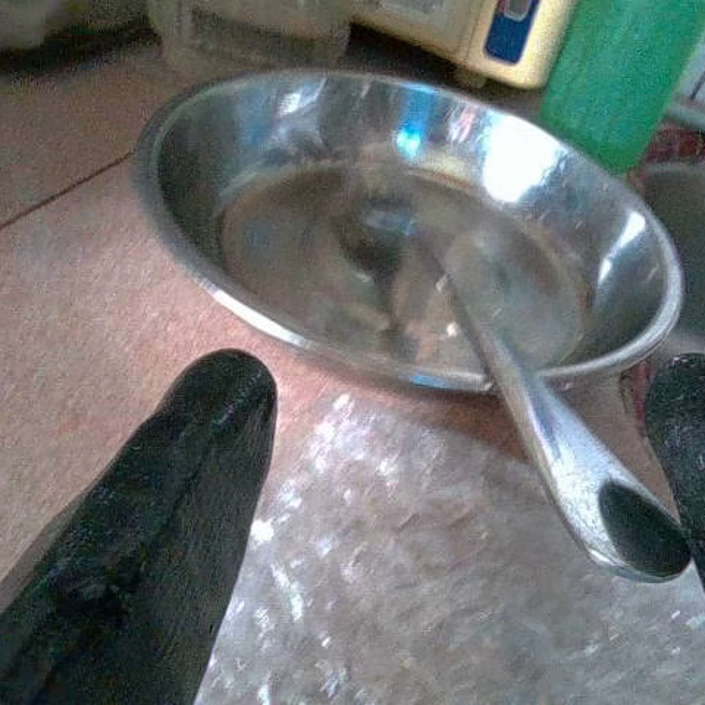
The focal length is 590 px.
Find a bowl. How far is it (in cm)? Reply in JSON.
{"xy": [306, 191], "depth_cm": 20.0}
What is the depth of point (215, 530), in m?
0.073
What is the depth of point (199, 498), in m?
0.068
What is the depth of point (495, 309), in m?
0.195
